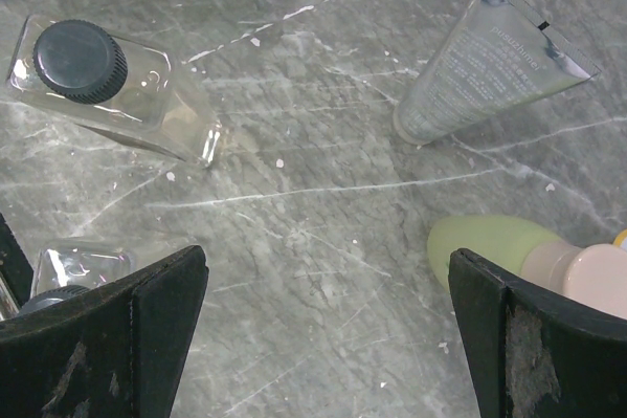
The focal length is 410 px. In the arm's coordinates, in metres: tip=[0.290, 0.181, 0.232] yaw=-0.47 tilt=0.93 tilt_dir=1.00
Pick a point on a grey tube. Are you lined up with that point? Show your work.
Grey tube: at (487, 61)
Spot straight below the gripper: (305, 233)
Error right in the image ≈ 0.096 m
Error up in the image ≈ 0.104 m
Image right, in the arm's axes = (cos(yaw), sin(yaw)) = (cos(-0.47), sin(-0.47)) = (0.892, -0.453)
Image up, in the arm's axes = (-sin(yaw), cos(yaw)) = (0.453, 0.892)
Move = error right · image right + error up · image up = 0.096 · (0.892, -0.453) + 0.104 · (0.453, 0.892) = (0.133, 0.049) m
Target = tip + move = (0.290, 0.181) + (0.133, 0.049) = (0.423, 0.230) m
Distance to move = √(0.133² + 0.049²) = 0.142 m
Lined up (within 0.02 m)? 0.142 ≥ 0.02, so no
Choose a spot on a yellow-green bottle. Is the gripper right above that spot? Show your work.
Yellow-green bottle: at (492, 244)
Spot straight below the gripper: (305, 233)
Error right in the image ≈ 0.121 m
Error up in the image ≈ -0.004 m
Image right, in the arm's axes = (cos(yaw), sin(yaw)) = (cos(-0.47), sin(-0.47)) = (0.892, -0.453)
Image up, in the arm's axes = (-sin(yaw), cos(yaw)) = (0.453, 0.892)
Move = error right · image right + error up · image up = 0.121 · (0.892, -0.453) + (-0.004) · (0.453, 0.892) = (0.106, -0.058) m
Target = tip + move = (0.290, 0.181) + (0.106, -0.058) = (0.396, 0.123) m
Distance to move = √(0.106² + (-0.058)²) = 0.121 m
Lined up (within 0.02 m)? 0.121 ≥ 0.02, so no
